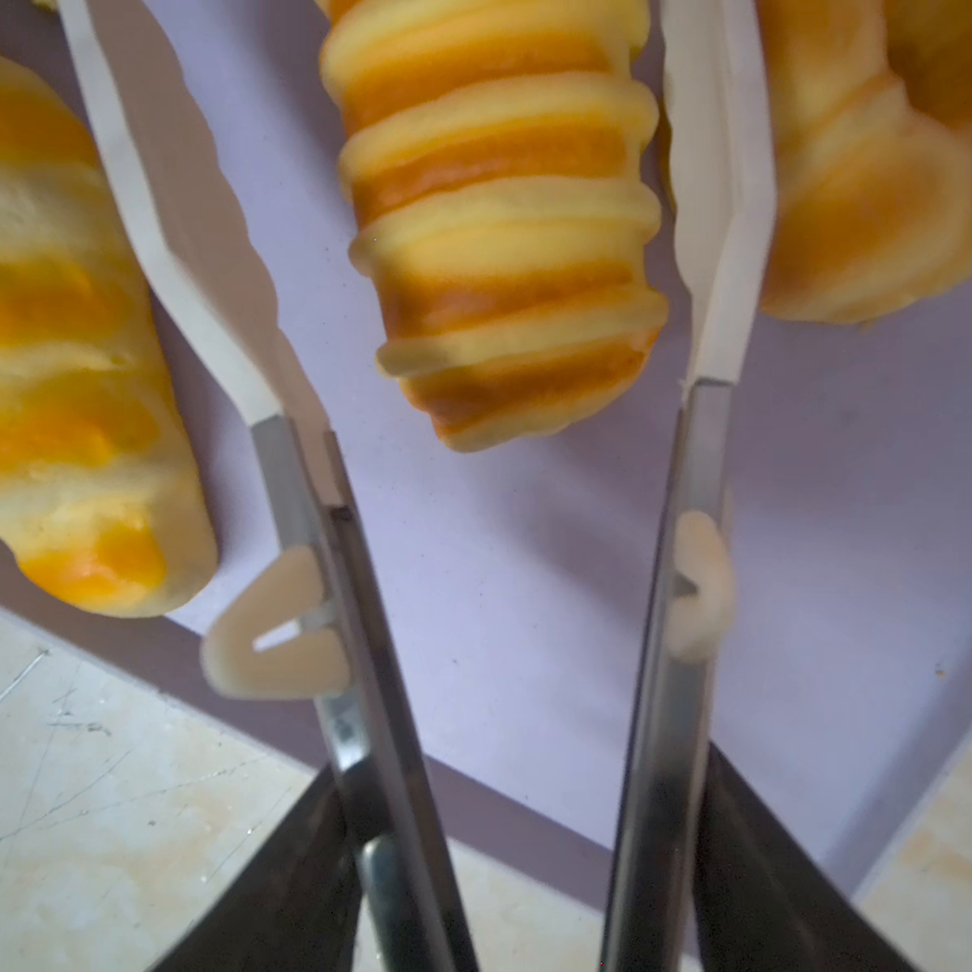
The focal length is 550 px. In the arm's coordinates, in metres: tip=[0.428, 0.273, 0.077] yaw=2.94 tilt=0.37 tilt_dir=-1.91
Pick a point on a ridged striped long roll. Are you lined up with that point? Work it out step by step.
Ridged striped long roll: at (499, 112)
Spot straight below the gripper: (510, 649)
Gap right in the picture ~ -0.005 m
Gap up in the picture ~ 0.109 m
Picture right, in the arm's axes = (cos(yaw), sin(yaw)) = (cos(2.94), sin(2.94)) = (-0.980, 0.200)
Picture up, in the arm's axes = (-sin(yaw), cos(yaw)) = (-0.200, -0.980)
Move = gap right * picture right + gap up * picture up = -0.005 * (-0.980, 0.200) + 0.109 * (-0.200, -0.980) = (-0.017, -0.108) m
Target = tip + move = (0.428, 0.273) + (-0.017, -0.108) = (0.411, 0.165) m
Length of the move = sqrt((-0.017)**2 + (-0.108)**2) = 0.109 m
Lined up (within 0.02 m)? 0.109 >= 0.02, so no
